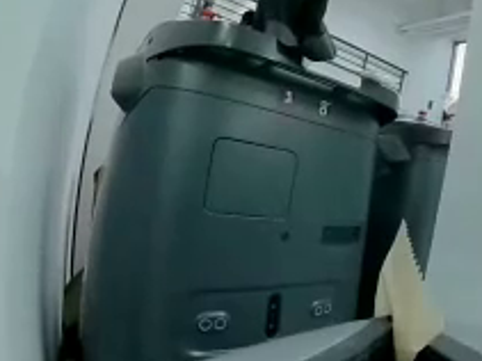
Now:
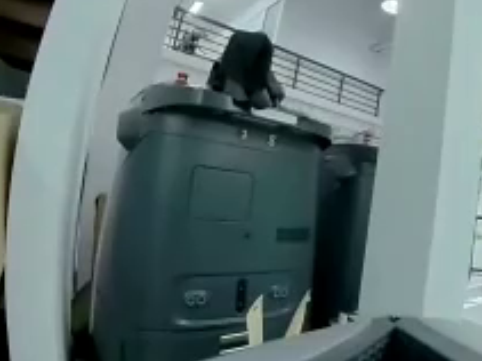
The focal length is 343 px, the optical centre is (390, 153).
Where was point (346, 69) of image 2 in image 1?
[370, 48]
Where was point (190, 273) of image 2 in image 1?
[206, 287]
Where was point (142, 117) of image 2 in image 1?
[147, 65]
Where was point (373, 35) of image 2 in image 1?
[401, 14]
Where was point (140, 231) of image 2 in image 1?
[137, 226]
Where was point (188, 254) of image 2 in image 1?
[203, 261]
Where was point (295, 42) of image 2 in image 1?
hidden
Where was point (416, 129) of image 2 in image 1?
out of view
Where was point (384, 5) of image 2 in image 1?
out of view
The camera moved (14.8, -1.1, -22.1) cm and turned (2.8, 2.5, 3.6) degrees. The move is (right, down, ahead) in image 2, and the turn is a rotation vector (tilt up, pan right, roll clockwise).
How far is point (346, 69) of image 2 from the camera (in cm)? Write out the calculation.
Match in image 1: (370, 48)
Lens distortion: small
With the camera's turn undone = (370, 48) rotated by (-2.8, -2.5, -3.6) degrees = (349, 68)
Shift in x = 349 - 346 = 3 px, too small to triangulate
Depth ≈ 739.5 cm
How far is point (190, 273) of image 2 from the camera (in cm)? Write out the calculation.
Match in image 1: (206, 287)
Lens distortion: too large to triangulate
Depth ≈ 70.4 cm
